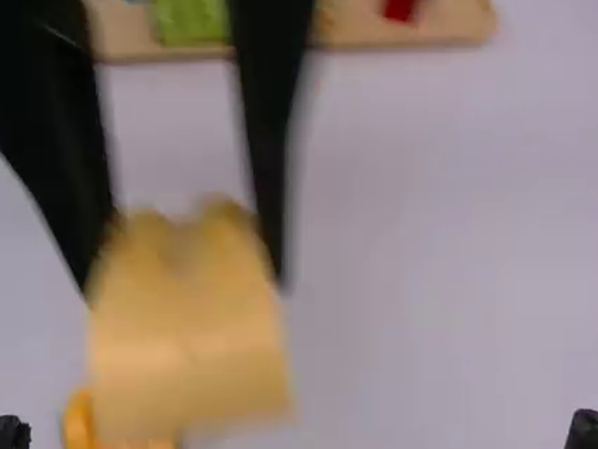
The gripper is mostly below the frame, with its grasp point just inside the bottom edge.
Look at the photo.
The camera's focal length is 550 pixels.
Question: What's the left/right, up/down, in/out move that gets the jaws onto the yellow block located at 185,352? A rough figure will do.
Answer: 2 cm left, 2 cm up, 0 cm forward

